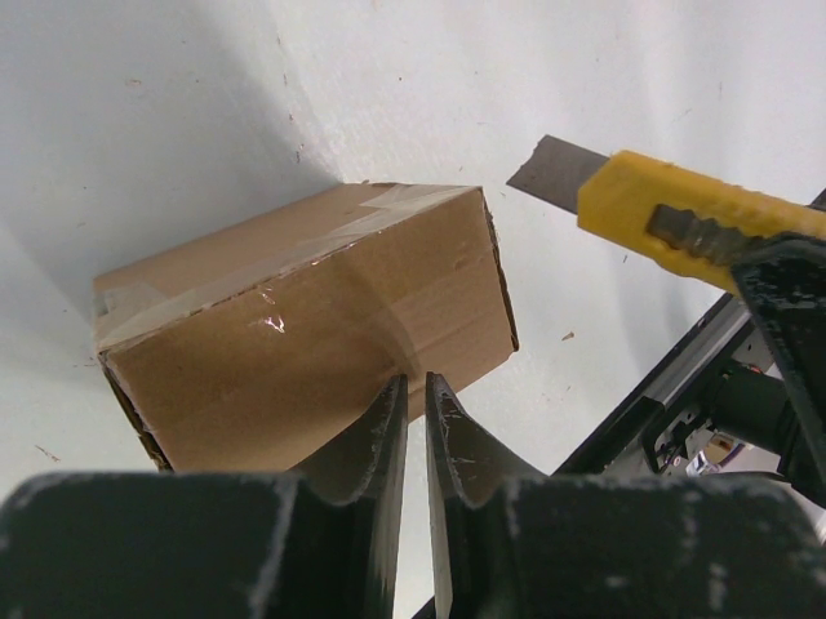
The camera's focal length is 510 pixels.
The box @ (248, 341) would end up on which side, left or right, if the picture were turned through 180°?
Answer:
right
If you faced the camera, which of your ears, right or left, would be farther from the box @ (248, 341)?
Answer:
left
